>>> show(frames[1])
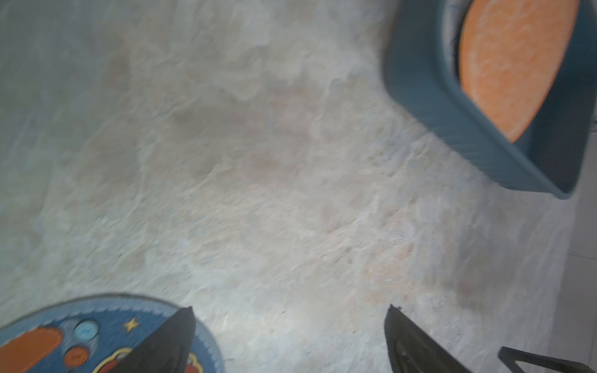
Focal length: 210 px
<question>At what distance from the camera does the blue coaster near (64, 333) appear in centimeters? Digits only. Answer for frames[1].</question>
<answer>13.8</answer>
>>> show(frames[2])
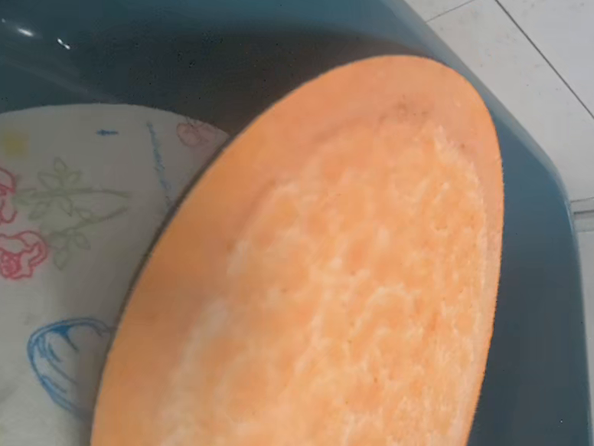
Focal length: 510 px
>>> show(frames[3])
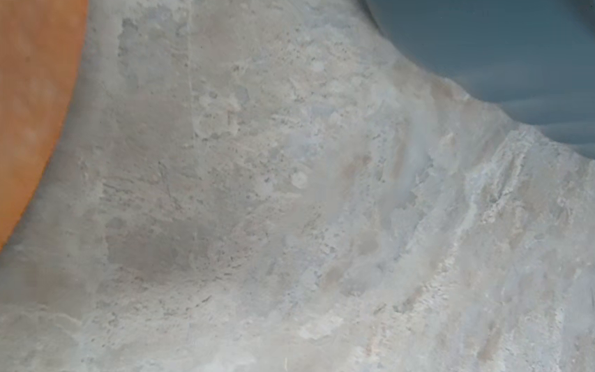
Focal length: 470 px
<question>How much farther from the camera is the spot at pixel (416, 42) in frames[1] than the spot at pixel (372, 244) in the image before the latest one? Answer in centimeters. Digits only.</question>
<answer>2.7</answer>
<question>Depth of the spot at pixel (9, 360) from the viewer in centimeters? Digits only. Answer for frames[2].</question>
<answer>11.8</answer>
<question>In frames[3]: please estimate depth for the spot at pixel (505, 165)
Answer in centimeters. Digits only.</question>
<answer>19.4</answer>
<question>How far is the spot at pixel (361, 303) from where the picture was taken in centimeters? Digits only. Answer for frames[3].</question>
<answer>15.5</answer>
